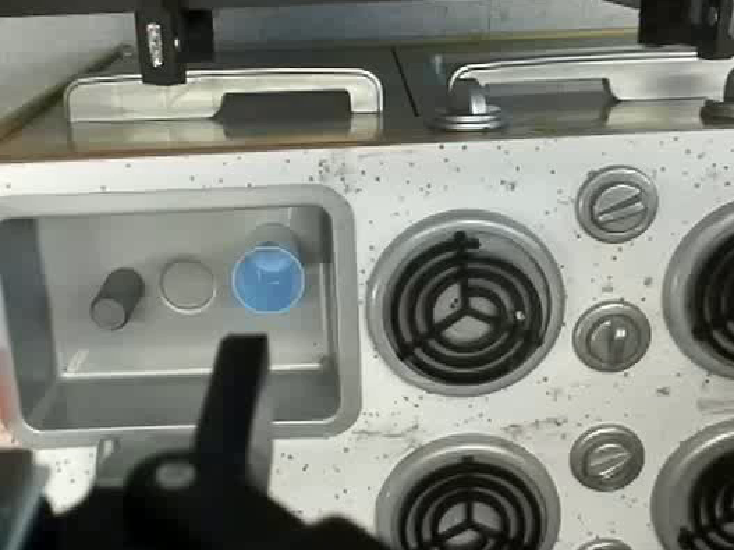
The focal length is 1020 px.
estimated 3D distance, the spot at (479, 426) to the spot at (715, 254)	197 millimeters
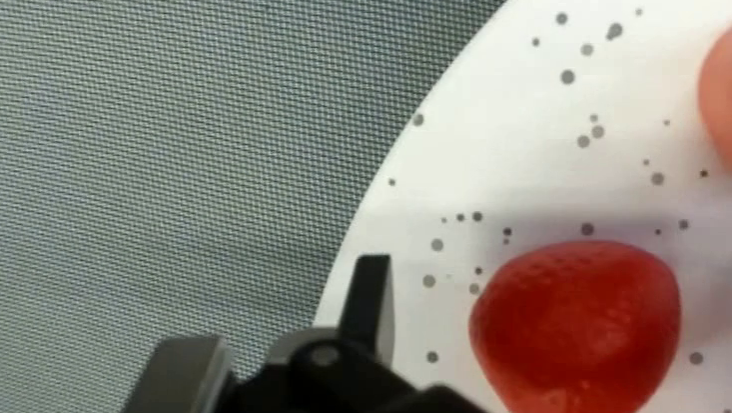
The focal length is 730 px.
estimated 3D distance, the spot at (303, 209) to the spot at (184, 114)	62 millimeters
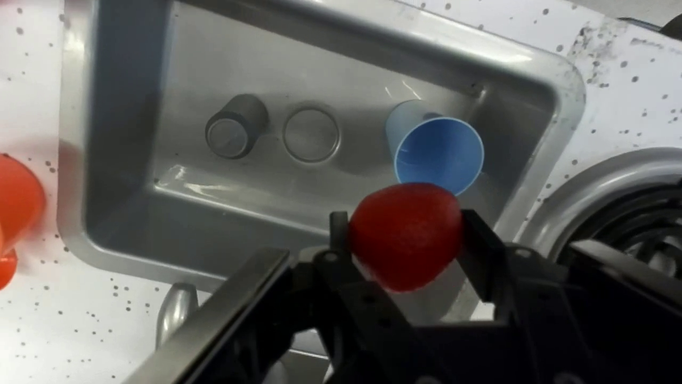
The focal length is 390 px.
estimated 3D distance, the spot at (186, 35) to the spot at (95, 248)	140 millimeters
